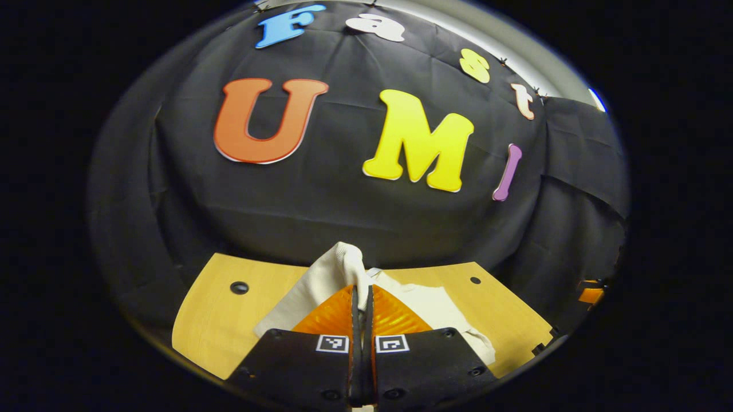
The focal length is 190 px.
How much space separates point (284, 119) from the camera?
37.4 cm

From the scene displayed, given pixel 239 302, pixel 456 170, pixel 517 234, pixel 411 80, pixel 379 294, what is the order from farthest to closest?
pixel 517 234 → pixel 456 170 → pixel 411 80 → pixel 239 302 → pixel 379 294

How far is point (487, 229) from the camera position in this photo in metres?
0.657

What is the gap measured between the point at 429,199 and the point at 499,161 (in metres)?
0.379

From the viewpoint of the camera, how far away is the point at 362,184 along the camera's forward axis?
0.470 metres

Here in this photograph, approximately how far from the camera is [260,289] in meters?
0.370

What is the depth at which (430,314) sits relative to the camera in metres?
0.387

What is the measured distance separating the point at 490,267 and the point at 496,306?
448mm

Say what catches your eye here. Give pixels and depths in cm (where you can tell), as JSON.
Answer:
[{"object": "sleeve cuff", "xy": [346, 263], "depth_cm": 14.6}, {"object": "tabletop", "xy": [212, 321]}]

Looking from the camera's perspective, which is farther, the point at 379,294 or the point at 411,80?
the point at 411,80

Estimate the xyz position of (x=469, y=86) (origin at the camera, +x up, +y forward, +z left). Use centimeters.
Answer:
(49.0, 41.5, -36.5)

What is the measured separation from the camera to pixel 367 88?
0.381 m

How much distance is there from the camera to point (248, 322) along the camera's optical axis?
0.848 ft

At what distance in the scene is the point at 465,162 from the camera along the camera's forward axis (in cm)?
51.1

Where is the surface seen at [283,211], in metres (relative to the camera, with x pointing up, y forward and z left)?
(-0.005, 0.456, 0.216)

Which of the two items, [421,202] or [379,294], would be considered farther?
[421,202]

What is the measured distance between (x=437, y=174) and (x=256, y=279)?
24.28 inches

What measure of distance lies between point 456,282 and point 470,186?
0.387 metres
